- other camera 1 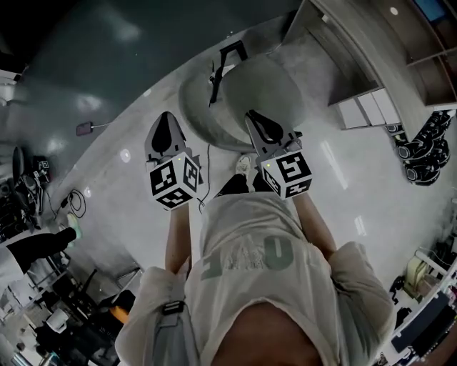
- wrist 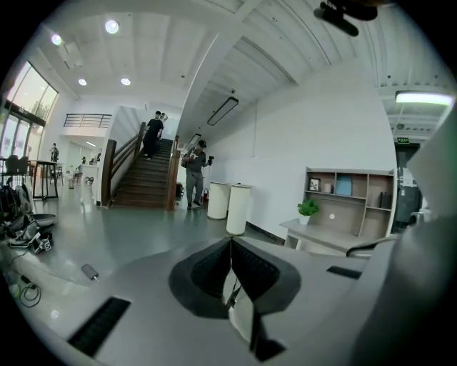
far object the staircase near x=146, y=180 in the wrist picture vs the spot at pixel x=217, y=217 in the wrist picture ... The staircase near x=146, y=180 in the wrist picture.
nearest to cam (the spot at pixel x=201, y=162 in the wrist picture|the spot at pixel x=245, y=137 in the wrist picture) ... The spot at pixel x=245, y=137 in the wrist picture.
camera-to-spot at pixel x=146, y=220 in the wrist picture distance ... 4 ft.
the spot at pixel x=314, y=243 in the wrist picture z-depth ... 2 ft.
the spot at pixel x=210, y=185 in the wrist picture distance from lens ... 7 ft.
